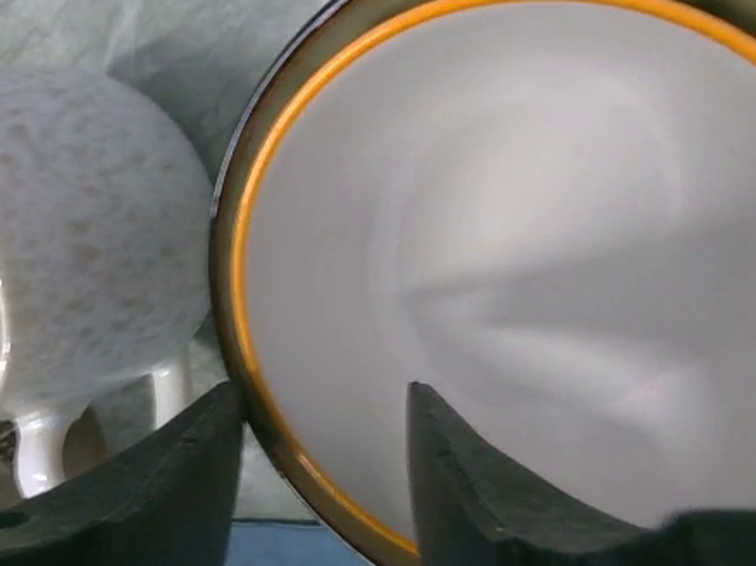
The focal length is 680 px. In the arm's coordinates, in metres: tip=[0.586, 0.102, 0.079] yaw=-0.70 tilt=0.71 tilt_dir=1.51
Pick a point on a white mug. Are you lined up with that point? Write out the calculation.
White mug: pixel (7, 252)
Going straight down, the gripper lands at: (345, 382)
Offset right in the image: about -0.062 m
Offset up in the image: about 0.033 m
Image right, in the arm's axes = (cos(yaw), sin(yaw)) = (cos(-0.70), sin(-0.70)) = (0.765, -0.644)
Image up, in the arm's axes = (-sin(yaw), cos(yaw)) = (0.644, 0.765)
Move = offset right * image right + offset up * image up = -0.062 * (0.765, -0.644) + 0.033 * (0.644, 0.765) = (-0.026, 0.065) m
New position = tip + move = (0.586, 0.102) + (-0.026, 0.065) = (0.560, 0.167) m
Length of the move = sqrt((-0.026)^2 + 0.065^2) = 0.070 m
Lined up (within 0.02 m)? 0.070 >= 0.02, so no
